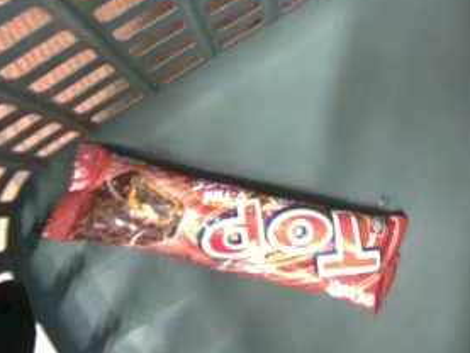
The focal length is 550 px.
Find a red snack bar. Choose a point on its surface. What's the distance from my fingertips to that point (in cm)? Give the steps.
Where the fingertips would meet: at (290, 312), depth ≈ 9.5 cm
Red snack bar: at (226, 228), depth ≈ 27.7 cm
Forward = object depth − fingertip depth = 27.7 − 9.5 = 18.2 cm
Right of the fingertips ≈ -3.4 cm
Down from the fingertips ≈ 2.2 cm
Distance = √(forward² + right² + down²) = √(18.2² + (-3.4)² + 2.2²) = 18.6 cm
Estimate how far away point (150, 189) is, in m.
0.276
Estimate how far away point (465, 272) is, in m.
0.303
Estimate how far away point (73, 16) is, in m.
0.176
